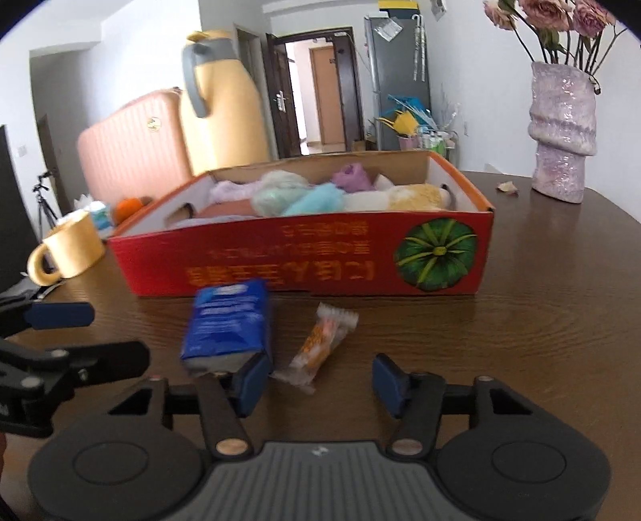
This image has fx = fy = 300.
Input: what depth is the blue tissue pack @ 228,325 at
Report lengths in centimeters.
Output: 17.8
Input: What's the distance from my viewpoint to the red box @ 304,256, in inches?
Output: 8.3
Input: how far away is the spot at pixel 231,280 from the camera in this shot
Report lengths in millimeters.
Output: 234
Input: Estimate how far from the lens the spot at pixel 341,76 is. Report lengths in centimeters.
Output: 364.0
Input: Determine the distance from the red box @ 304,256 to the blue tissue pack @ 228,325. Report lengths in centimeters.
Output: 7.2
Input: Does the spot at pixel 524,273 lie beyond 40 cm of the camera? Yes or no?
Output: No
